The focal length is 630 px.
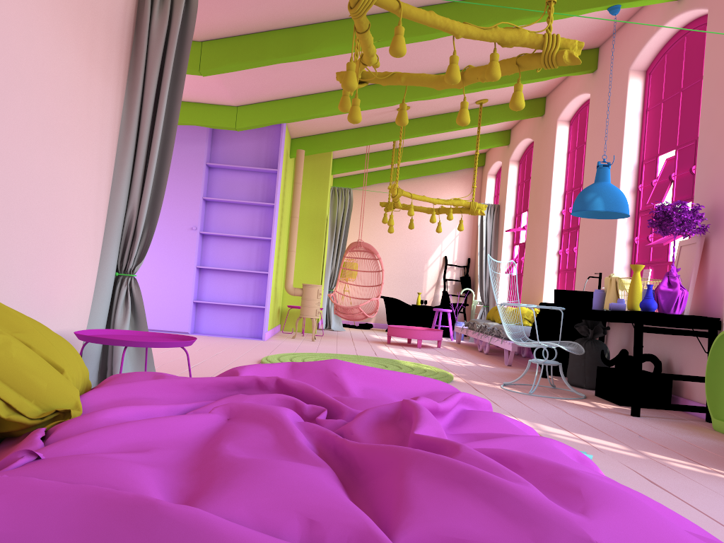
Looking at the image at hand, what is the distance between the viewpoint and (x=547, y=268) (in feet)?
30.5

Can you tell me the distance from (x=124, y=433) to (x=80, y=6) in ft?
8.79

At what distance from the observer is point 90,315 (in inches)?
147

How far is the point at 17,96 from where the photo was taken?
8.92ft

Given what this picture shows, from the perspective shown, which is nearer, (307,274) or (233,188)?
(233,188)

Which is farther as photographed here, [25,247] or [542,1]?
[542,1]

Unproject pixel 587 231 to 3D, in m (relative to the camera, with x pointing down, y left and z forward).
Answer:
(-0.59, -2.81, 7.79)

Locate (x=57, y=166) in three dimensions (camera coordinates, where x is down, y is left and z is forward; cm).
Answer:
(-56, 153, 315)

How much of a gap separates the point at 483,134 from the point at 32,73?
10072 millimetres

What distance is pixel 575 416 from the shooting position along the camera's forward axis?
15.1 ft

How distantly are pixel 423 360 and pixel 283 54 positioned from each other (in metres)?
3.91

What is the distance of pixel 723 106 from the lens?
16.9 ft

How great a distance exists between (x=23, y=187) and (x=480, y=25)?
14.6ft

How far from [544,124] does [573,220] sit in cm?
191

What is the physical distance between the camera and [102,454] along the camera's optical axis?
1.29 meters

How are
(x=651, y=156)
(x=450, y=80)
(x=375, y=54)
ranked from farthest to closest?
1. (x=651, y=156)
2. (x=375, y=54)
3. (x=450, y=80)

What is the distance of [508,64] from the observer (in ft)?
13.6

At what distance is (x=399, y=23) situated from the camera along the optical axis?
3.60 m

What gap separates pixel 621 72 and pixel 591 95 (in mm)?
842

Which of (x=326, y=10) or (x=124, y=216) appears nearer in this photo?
(x=124, y=216)

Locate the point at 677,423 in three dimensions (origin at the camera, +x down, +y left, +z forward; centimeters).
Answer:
(108, -237, 471)

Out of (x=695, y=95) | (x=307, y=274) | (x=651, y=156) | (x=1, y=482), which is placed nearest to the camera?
(x=1, y=482)

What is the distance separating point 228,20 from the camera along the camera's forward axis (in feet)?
17.8
